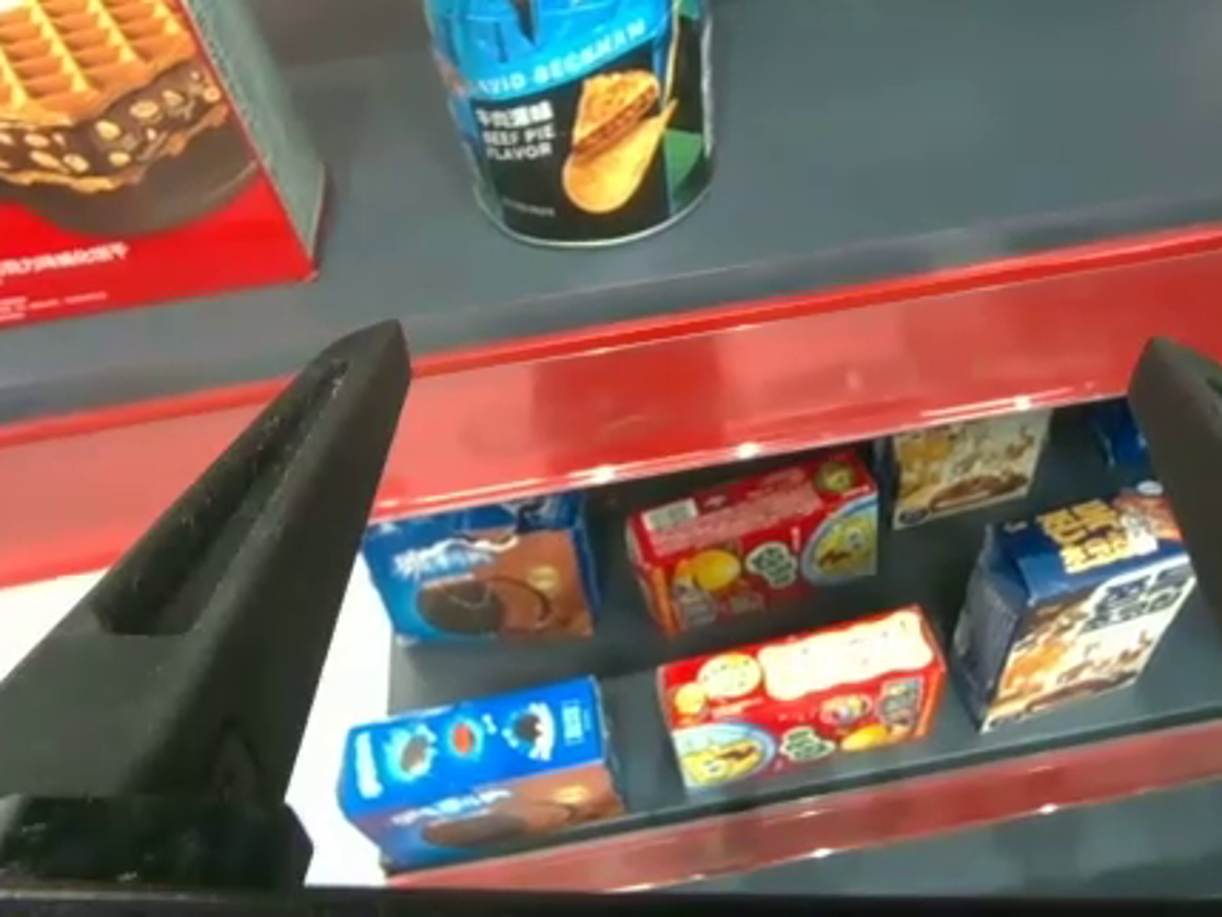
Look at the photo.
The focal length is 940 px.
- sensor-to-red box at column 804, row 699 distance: 46.6 cm
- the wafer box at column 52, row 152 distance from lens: 19.3 cm
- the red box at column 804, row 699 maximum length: 14.3 cm
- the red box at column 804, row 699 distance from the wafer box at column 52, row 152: 38.6 cm
